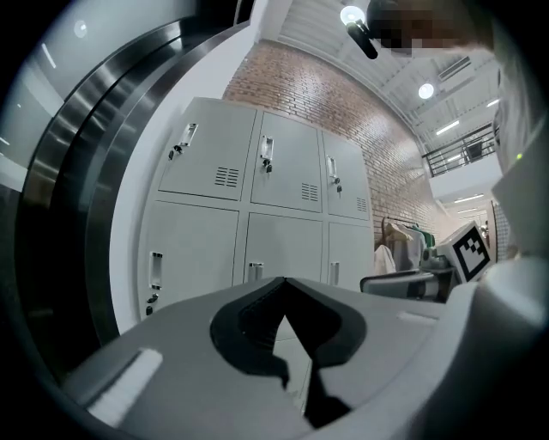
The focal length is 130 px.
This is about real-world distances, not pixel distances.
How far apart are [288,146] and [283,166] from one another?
0.100 m

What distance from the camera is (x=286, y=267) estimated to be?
1.200 ft

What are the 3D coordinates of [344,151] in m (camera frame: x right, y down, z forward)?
(0.350, -0.321, 0.566)

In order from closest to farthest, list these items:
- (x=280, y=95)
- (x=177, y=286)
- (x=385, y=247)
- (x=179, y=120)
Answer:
(x=177, y=286) → (x=179, y=120) → (x=385, y=247) → (x=280, y=95)

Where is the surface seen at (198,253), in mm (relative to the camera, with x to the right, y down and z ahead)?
(-198, 100, 301)

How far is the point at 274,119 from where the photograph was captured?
473 mm

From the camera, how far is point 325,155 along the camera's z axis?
51.4cm

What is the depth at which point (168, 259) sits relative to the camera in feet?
0.888

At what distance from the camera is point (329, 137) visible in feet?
1.816

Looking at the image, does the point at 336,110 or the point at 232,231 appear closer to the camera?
the point at 232,231

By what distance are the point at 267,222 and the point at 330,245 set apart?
24.2 cm

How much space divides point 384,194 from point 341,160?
128.4 cm

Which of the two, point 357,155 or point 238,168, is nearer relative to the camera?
point 238,168

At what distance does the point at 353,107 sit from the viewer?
153.2 centimetres

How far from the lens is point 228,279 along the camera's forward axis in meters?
0.313

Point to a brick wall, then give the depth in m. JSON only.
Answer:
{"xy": [343, 112], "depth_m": 1.407}

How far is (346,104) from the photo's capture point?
1488 mm

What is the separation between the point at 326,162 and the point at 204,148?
0.467 meters
